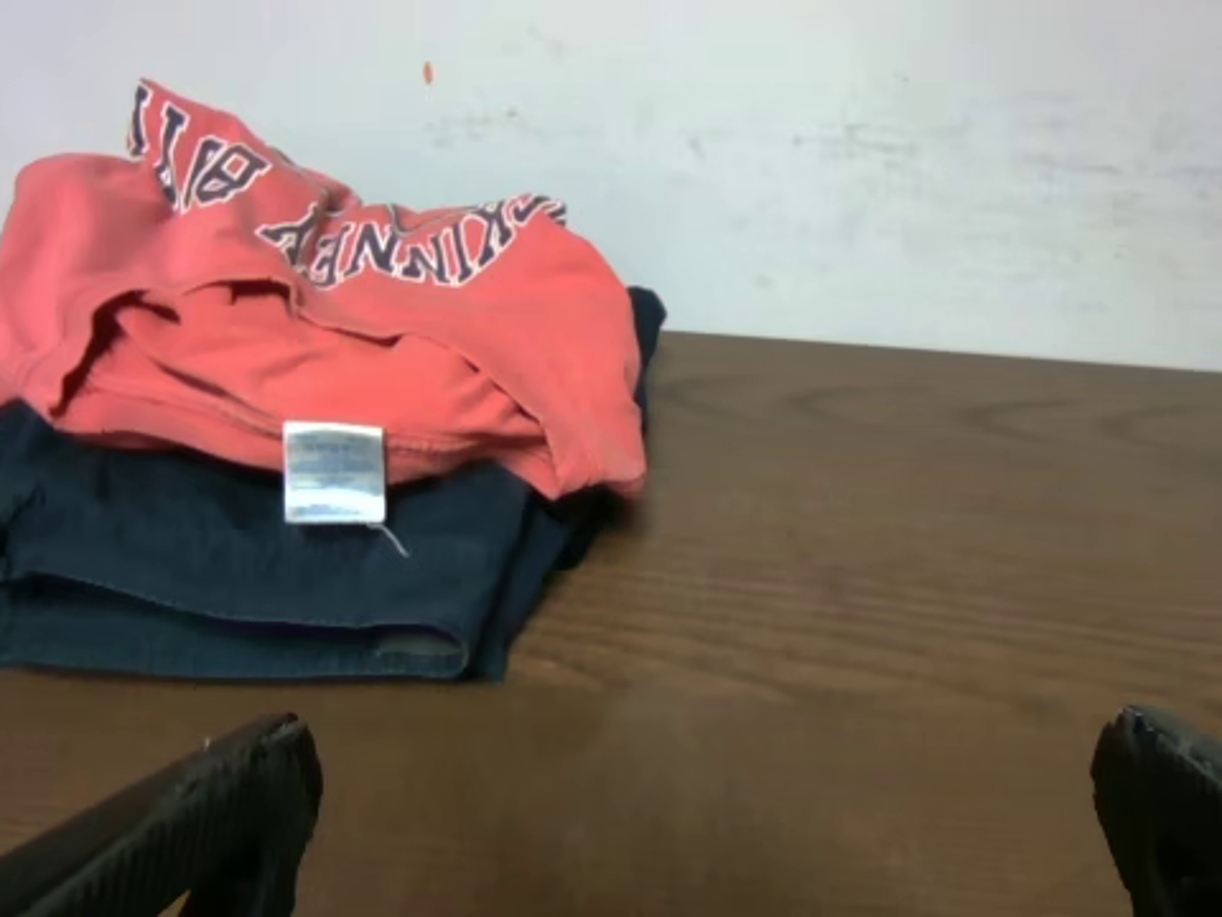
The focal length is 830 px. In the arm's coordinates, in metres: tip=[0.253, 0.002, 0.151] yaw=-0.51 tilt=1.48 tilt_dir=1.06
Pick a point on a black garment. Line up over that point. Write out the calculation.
Black garment: at (90, 559)
Where the gripper would land: below the picture
Gap right in the picture ≈ -0.193 m
Gap up in the picture ≈ 0.145 m
Picture right, in the arm's axes = (cos(yaw), sin(yaw)) = (cos(-0.51), sin(-0.51)) = (0.873, -0.488)
Picture up, in the arm's axes = (-sin(yaw), cos(yaw)) = (0.488, 0.873)
Move = gap right × picture right + gap up × picture up = -0.193 × (0.873, -0.488) + 0.145 × (0.488, 0.873) = (-0.098, 0.221) m
Goal = tip + move = (0.253, 0.002) + (-0.098, 0.221) = (0.155, 0.223) m
Distance to move = √((-0.098)² + 0.221²) = 0.242 m
Lined up already (within 0.02 m)? 0.242 ≥ 0.02, so no
